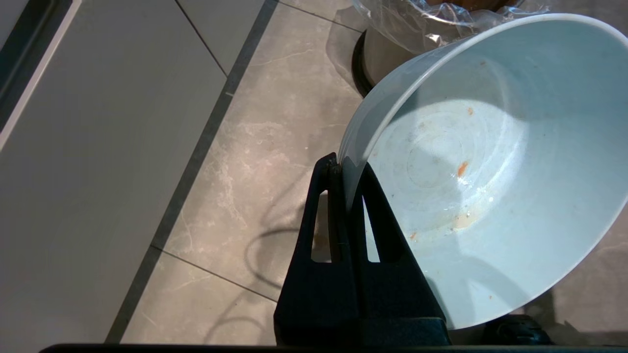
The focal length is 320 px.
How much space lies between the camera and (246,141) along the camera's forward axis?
0.683 meters

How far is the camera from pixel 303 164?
2.212 feet

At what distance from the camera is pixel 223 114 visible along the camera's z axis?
692 millimetres

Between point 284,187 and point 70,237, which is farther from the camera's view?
point 284,187

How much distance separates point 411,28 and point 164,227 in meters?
0.581

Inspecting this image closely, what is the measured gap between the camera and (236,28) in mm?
554

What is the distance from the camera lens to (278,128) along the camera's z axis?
0.685 m

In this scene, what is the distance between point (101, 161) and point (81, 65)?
0.378ft

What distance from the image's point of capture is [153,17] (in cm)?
36.0

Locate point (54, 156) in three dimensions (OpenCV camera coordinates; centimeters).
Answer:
(-25.2, -2.4, 30.8)

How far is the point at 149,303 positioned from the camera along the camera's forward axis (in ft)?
2.113

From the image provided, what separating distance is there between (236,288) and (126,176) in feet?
1.070

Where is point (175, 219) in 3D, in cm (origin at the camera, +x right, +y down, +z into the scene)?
(-28.7, 8.0, 66.2)

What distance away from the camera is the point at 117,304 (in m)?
0.523

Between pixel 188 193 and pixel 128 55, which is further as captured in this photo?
pixel 188 193

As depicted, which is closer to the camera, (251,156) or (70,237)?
(70,237)

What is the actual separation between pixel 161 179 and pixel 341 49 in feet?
1.527

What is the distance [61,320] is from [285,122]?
0.491 meters

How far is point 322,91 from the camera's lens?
0.693 metres

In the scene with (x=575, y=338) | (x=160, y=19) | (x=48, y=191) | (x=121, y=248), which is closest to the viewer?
(x=48, y=191)

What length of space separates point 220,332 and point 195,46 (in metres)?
0.528

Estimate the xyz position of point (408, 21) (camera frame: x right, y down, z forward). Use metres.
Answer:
(0.122, -0.207, 0.412)

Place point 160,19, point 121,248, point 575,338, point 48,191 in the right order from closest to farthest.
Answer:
1. point 48,191
2. point 160,19
3. point 121,248
4. point 575,338
